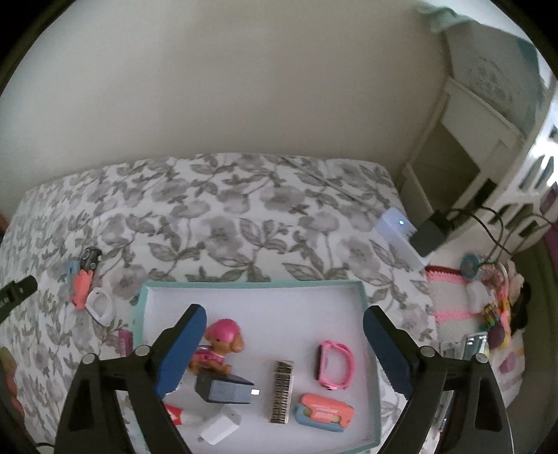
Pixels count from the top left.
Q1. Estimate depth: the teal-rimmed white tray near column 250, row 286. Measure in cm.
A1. 25.7 cm

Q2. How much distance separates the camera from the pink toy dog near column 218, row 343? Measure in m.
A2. 0.207 m

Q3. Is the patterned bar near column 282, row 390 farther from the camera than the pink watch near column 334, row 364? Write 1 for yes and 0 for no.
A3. 0

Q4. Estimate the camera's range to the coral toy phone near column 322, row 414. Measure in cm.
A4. 18.5 cm

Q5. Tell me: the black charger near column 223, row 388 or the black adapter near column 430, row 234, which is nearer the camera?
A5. the black charger

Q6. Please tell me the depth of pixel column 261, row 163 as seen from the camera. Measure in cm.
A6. 40.4 cm

